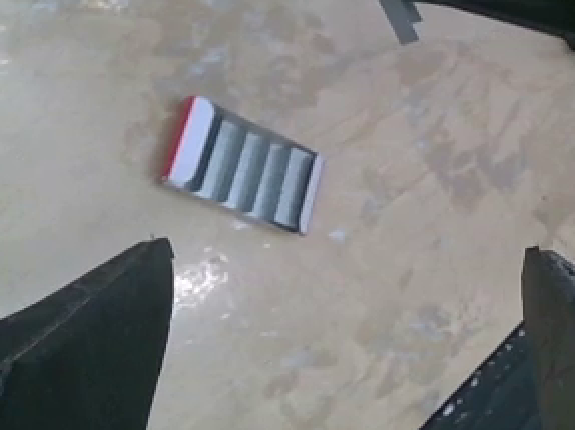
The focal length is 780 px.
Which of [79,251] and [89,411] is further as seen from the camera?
[79,251]

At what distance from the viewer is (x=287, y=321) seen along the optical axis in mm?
360

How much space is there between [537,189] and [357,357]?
0.568 ft

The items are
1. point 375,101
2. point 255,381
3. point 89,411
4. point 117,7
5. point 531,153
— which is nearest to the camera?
point 89,411

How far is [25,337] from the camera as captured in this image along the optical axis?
0.10m

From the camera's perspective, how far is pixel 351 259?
1.261 ft

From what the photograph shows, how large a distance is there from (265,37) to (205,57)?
34 millimetres

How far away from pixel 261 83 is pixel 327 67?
0.04 meters

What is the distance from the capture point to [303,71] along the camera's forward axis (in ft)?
1.23

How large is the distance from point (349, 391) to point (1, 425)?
0.30 metres

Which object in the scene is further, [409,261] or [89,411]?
[409,261]

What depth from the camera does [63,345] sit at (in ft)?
0.34

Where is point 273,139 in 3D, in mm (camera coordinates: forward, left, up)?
(356, 6, 35)

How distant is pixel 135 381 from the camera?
0.13m

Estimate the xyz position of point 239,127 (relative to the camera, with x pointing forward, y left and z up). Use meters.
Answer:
(0.347, 0.021, 0.039)

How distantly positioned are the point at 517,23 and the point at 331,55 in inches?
5.71

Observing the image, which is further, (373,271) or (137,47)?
(373,271)

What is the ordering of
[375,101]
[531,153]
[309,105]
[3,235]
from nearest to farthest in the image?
[3,235] → [309,105] → [375,101] → [531,153]

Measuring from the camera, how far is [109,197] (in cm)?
31.7

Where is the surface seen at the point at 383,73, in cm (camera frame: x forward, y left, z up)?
(40.5, -5.1, 7.5)

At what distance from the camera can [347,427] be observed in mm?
375

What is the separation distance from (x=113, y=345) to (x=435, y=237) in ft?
1.03

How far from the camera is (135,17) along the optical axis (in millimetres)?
328
